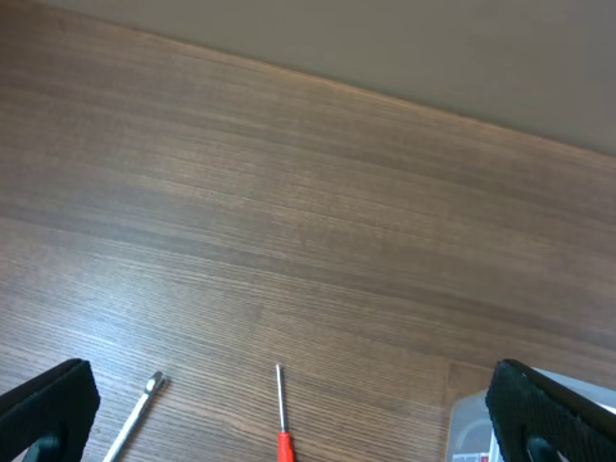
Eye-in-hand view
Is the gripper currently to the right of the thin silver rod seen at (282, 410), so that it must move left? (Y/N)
Y
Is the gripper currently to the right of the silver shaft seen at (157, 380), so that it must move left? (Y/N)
Y
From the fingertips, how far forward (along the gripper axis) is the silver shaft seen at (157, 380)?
About 0.17 m
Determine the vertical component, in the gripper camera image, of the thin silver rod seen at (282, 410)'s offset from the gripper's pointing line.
0.19 m down
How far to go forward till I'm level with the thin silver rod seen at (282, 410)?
About 0.16 m
